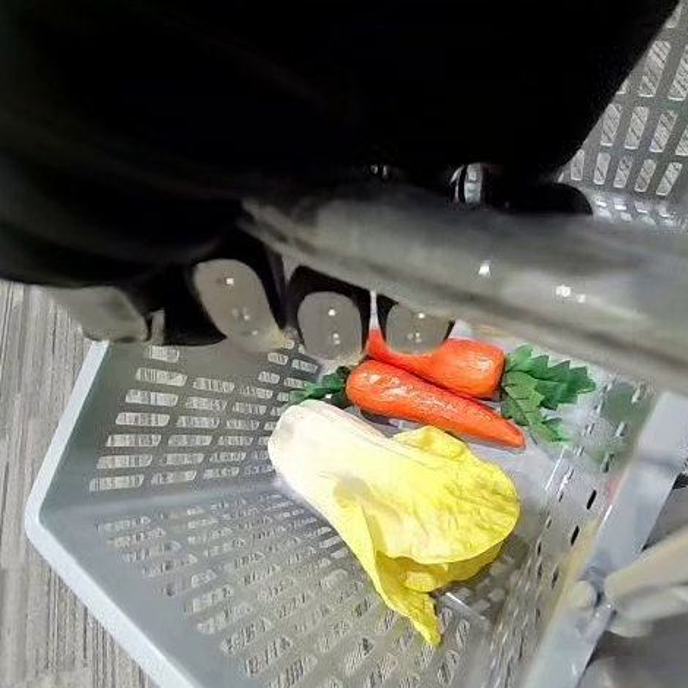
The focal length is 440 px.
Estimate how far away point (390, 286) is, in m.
0.062
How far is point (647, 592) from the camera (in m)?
0.084
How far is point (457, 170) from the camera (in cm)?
6.1
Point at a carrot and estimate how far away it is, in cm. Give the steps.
Position in the image: (463, 413)
Edges: (349, 378), (523, 436)
Apparent size = sqrt((523 - 349)^2 + (436 - 378)^2) = 183 px
Actual size: about 13.7 cm
Depth = focal length * actual size / apparent size = 440 * 13.7 / 183 = 32.9 cm
